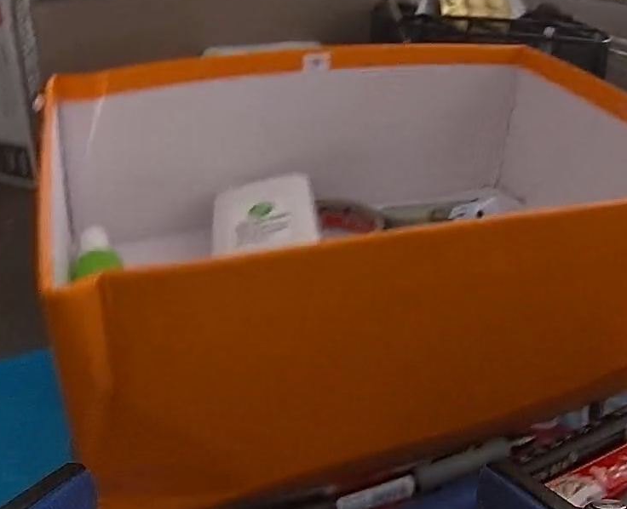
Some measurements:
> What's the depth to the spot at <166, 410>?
about 17.1cm
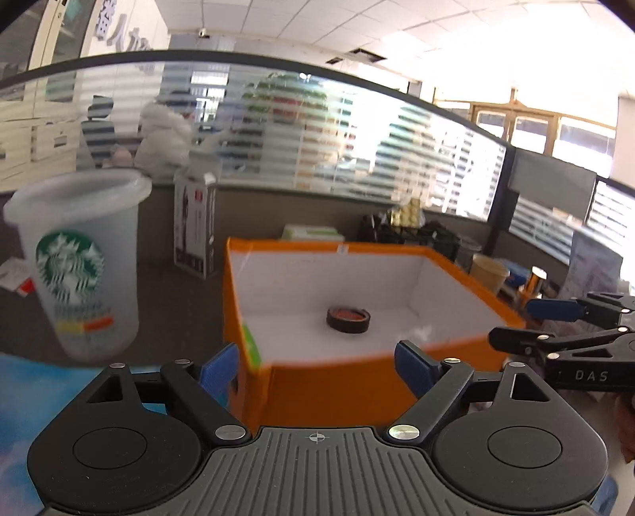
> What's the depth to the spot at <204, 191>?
about 37.2cm
